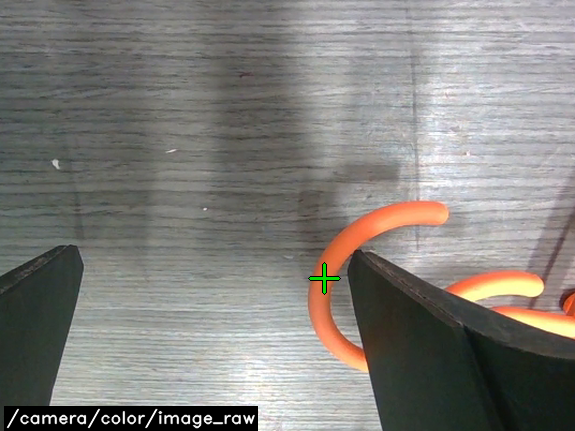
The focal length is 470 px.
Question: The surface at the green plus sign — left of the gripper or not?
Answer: no

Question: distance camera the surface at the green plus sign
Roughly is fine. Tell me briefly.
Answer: About 6 inches from the camera.

